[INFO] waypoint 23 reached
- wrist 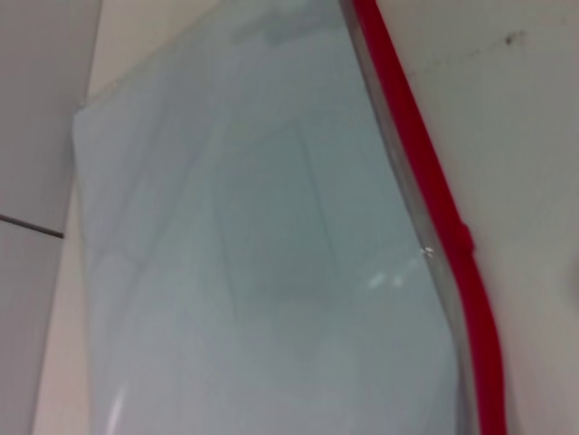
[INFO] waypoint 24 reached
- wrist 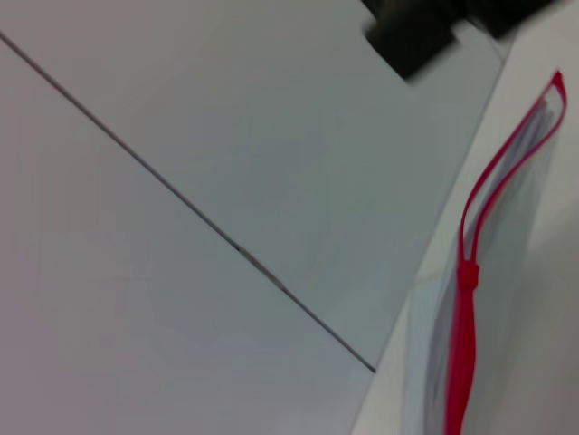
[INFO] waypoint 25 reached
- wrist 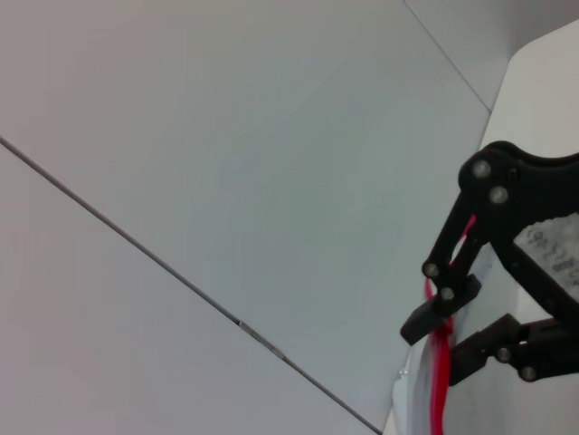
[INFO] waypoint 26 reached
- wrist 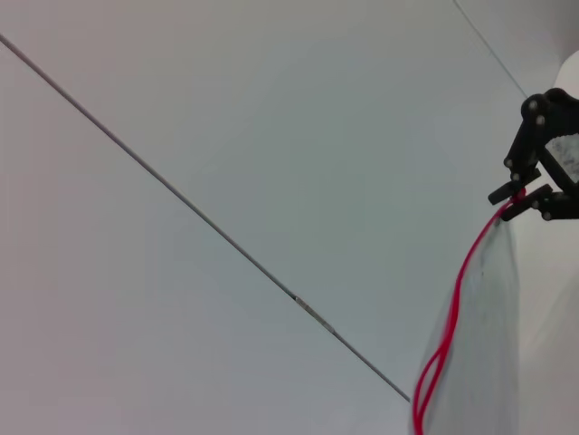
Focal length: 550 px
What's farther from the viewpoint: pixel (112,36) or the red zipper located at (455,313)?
The red zipper located at (455,313)
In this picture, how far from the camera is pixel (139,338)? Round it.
37 cm
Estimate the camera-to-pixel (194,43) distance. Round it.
43 cm
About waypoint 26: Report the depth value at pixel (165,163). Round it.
40 cm
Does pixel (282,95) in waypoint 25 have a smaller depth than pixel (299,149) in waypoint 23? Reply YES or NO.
NO
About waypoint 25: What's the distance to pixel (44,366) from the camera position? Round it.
32 cm
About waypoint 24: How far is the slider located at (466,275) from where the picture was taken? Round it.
46 cm
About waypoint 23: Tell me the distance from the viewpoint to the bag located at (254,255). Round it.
28 cm
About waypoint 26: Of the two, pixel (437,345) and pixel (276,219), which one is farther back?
Pixel (437,345)
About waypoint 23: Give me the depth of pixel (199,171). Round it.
33 cm
